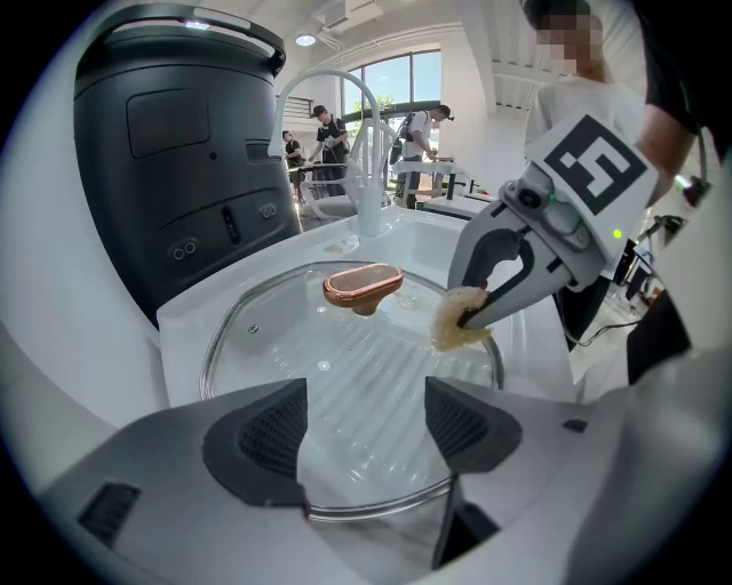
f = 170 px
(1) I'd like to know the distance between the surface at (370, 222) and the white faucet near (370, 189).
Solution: Roughly 7.8 cm.
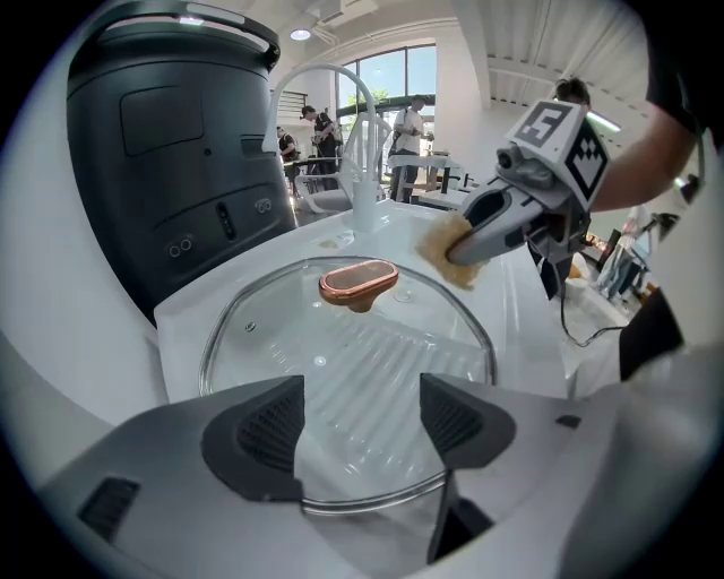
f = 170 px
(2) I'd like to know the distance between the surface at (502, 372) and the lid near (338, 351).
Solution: Roughly 18.9 cm.
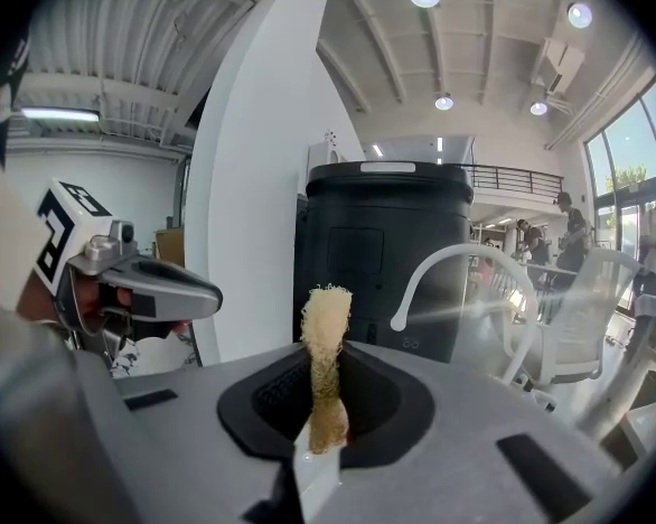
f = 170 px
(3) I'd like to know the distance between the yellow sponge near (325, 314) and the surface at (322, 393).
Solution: Roughly 5.4 cm.
